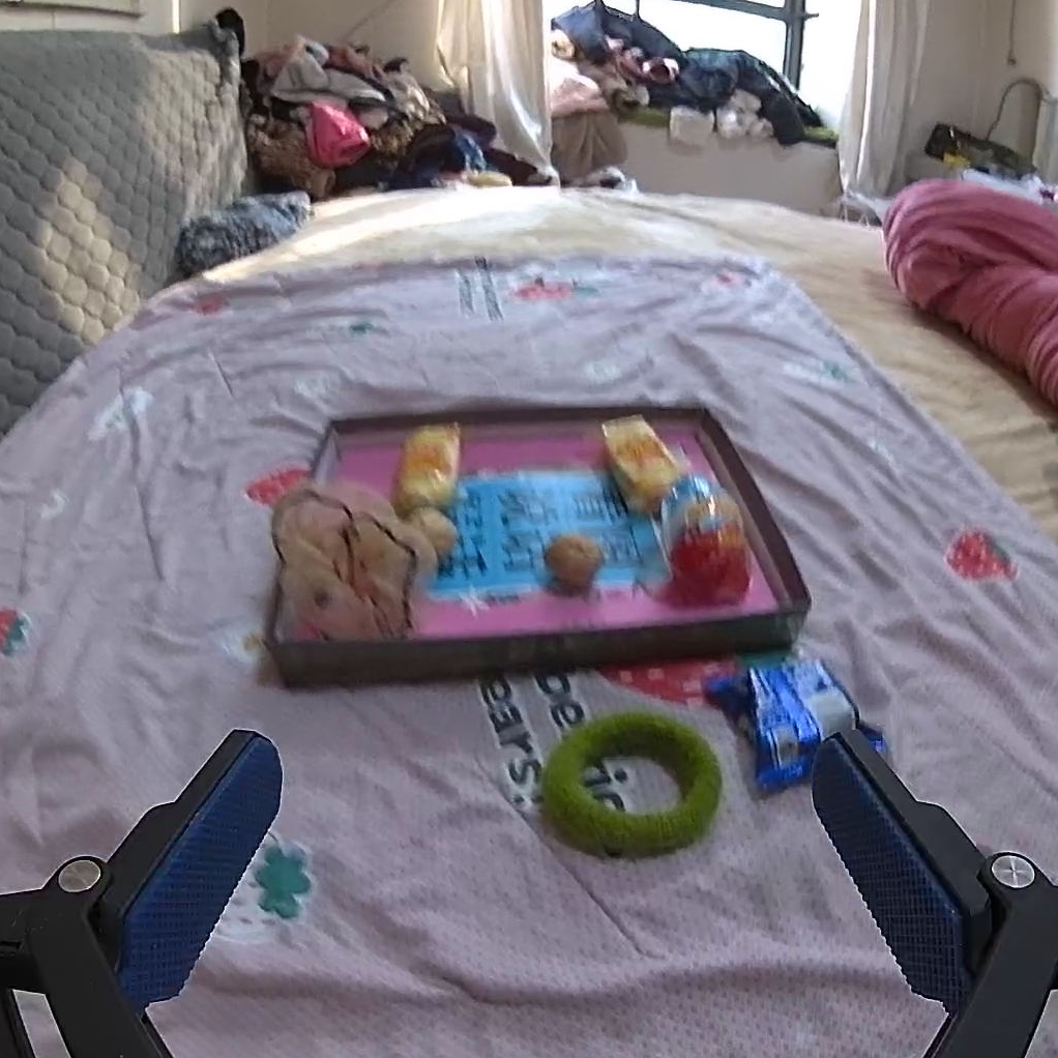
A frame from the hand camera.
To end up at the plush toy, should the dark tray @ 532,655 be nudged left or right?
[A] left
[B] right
A

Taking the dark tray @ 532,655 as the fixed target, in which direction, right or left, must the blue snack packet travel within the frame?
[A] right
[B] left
B

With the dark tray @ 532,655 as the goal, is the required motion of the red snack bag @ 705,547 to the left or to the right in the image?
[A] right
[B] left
B

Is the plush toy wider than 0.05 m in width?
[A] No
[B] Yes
B

